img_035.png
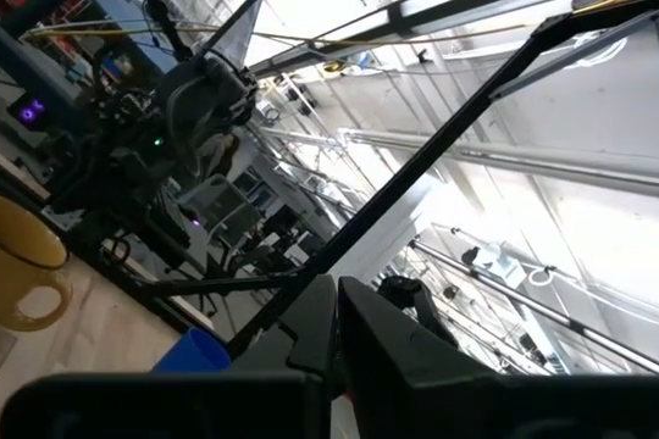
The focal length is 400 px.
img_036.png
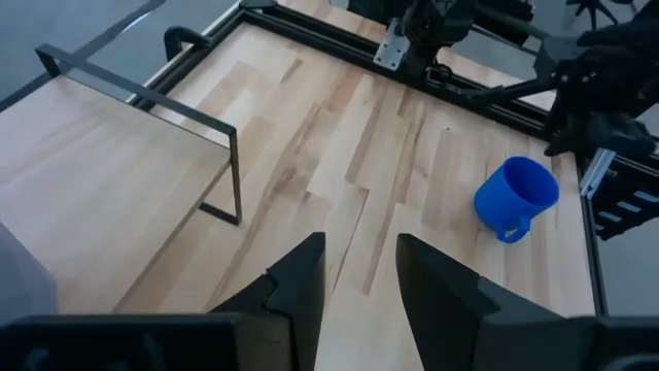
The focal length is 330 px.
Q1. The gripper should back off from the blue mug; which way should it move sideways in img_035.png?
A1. right

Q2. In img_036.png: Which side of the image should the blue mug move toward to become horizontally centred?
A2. left

